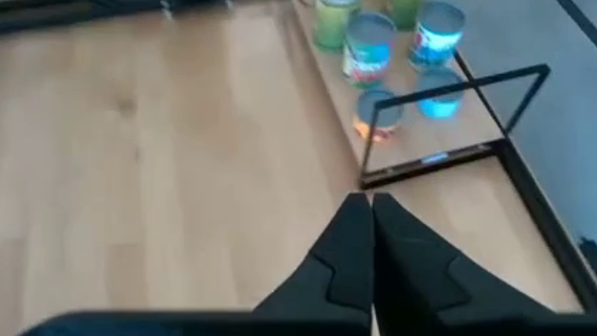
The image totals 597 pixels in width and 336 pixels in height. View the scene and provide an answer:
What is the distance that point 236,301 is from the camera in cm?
53.9

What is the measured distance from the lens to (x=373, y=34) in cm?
57.7

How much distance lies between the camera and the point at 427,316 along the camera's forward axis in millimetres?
62

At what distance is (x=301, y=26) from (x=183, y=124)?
239mm

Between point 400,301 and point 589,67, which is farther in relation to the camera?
point 589,67

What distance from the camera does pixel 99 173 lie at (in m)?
0.625

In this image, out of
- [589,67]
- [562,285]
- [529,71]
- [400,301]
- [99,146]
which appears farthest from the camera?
[589,67]

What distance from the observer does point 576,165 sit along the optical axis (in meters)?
1.558

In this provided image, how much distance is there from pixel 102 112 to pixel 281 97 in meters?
0.262

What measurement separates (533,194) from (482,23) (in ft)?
5.274

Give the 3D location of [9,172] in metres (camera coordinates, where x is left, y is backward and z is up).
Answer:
(0.388, -0.628, -0.005)

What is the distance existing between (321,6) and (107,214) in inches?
15.33

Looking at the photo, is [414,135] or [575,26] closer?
[414,135]

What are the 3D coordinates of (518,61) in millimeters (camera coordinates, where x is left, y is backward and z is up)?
(-907, -1829, 439)

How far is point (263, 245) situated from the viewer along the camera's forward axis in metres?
0.572

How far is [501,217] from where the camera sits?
1.918ft

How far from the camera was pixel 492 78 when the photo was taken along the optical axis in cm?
47.3

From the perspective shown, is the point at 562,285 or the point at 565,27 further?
the point at 565,27

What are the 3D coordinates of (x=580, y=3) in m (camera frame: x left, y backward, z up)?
(-1.318, -2.032, 0.767)

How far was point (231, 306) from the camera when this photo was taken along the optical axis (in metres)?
0.537

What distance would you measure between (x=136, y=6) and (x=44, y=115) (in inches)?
9.51

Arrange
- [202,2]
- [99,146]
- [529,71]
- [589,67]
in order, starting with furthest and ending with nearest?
1. [589,67]
2. [202,2]
3. [99,146]
4. [529,71]

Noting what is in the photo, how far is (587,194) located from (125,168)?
148.3 cm
